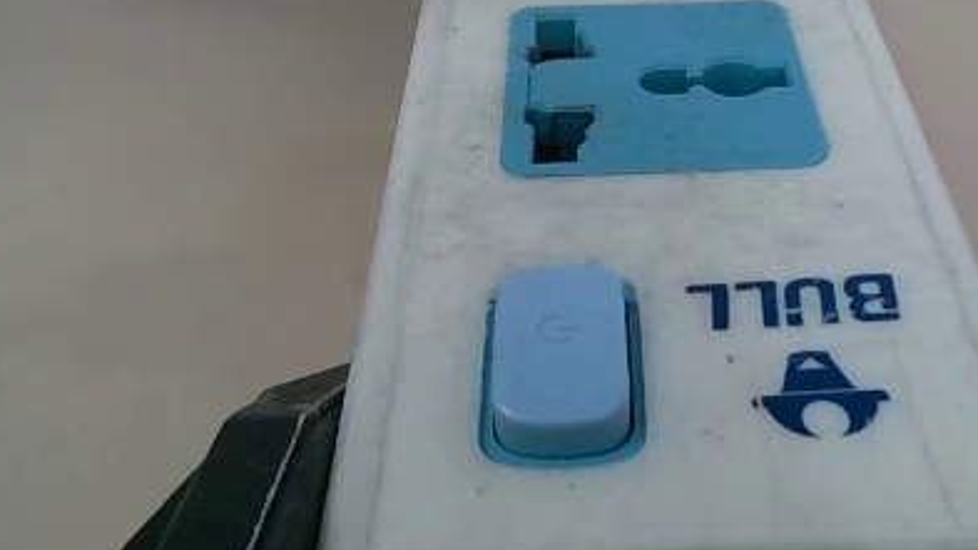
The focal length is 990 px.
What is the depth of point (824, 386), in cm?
7.5
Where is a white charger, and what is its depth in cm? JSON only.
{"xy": [695, 459], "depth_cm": 7.1}
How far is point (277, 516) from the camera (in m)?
0.07
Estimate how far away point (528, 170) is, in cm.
9.6
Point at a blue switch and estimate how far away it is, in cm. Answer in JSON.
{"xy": [558, 401], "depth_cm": 7.1}
